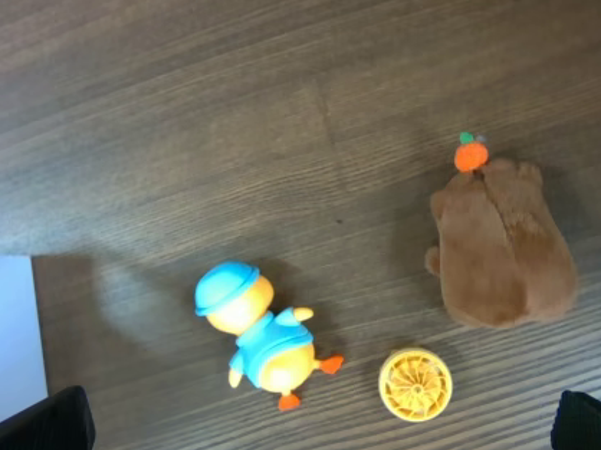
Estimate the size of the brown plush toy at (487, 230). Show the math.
Real span ≈ 12.1 cm
Endpoints: (458, 152), (522, 323)
Apparent span = √((522 − 458)² + (323 − 152)²) = 183 px
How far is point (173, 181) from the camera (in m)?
0.380
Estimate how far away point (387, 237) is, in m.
0.362
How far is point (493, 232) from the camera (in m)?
0.273
